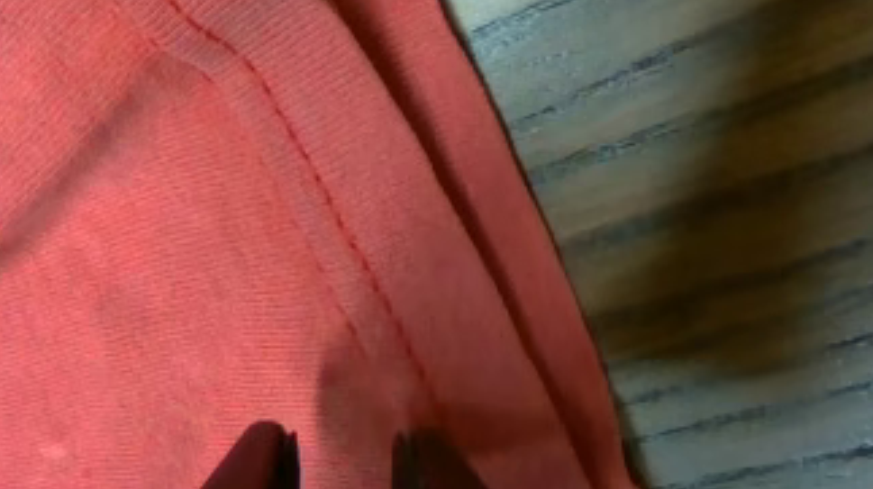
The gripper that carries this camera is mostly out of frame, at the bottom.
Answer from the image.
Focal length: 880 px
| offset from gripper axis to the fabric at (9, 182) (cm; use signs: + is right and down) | [-4.3, -2.1] |
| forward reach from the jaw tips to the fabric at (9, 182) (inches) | 1.1 |
